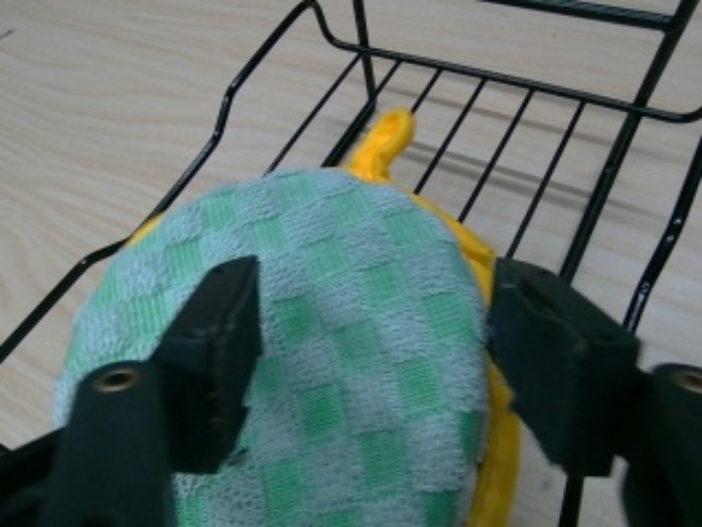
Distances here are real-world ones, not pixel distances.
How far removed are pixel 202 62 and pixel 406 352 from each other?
0.771ft

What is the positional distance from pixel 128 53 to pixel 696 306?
31.5cm

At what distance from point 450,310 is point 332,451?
0.119ft

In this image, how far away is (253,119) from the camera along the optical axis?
0.238 m

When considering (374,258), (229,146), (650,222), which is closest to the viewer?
(374,258)

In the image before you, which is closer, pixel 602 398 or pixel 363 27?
pixel 602 398

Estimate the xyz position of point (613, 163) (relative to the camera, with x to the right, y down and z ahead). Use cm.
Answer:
(9.5, -3.6, 17.6)

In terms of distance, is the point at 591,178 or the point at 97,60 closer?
the point at 591,178

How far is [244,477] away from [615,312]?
132 millimetres

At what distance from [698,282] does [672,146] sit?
0.195ft

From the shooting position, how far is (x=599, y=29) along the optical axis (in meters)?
0.227

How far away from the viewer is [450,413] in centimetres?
9.6

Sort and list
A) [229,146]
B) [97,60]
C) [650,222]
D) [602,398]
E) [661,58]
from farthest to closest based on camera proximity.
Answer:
[97,60] → [229,146] → [650,222] → [661,58] → [602,398]

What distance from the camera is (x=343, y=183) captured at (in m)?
0.123

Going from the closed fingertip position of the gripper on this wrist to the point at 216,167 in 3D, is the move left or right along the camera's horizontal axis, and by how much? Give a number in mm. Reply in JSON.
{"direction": "left", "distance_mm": 69}

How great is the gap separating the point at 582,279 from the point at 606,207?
33 mm

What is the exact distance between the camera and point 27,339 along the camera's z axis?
19.7 cm

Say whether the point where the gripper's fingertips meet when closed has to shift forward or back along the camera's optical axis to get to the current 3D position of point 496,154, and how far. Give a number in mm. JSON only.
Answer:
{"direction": "forward", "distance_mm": 80}

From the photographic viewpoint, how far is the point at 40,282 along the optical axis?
0.695 ft

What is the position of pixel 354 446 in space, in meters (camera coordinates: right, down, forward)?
(0.001, 0.036, 0.094)

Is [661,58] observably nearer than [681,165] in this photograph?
Yes

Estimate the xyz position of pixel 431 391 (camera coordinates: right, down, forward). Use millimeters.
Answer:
(16, 26, 98)

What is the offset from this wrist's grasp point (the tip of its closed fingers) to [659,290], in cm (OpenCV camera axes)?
(9.9, 0.3, 5.1)

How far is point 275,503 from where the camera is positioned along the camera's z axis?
0.091m

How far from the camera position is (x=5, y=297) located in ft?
0.694

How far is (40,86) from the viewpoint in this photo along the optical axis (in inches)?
11.33

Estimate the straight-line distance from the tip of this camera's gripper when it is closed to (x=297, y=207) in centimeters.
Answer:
2.8
